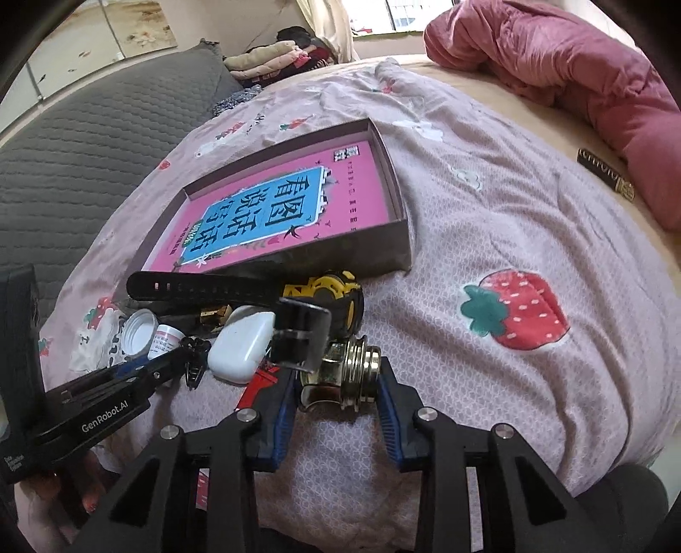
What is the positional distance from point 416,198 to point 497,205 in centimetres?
7.6

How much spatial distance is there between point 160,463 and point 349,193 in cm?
23.1

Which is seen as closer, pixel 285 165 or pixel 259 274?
pixel 259 274

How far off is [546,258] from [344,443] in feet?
0.569

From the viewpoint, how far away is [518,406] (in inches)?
3.95

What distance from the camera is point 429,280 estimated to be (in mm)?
155

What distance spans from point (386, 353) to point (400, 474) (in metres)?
0.066

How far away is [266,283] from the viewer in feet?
0.567

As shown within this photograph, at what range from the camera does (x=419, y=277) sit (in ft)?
0.520

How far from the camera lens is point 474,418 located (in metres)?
0.104

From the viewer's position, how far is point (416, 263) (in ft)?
0.538

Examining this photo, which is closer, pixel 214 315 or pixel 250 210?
pixel 214 315

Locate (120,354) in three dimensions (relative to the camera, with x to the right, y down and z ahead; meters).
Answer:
(-0.230, 0.060, 0.200)

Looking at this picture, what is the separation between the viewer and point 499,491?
0.143 ft

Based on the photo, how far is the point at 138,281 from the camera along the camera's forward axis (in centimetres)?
11.7

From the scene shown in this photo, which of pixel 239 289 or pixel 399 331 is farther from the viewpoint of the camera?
pixel 239 289

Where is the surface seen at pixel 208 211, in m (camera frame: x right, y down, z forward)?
(-0.173, -0.115, 0.304)

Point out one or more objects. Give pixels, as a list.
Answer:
- tray (391, 180)
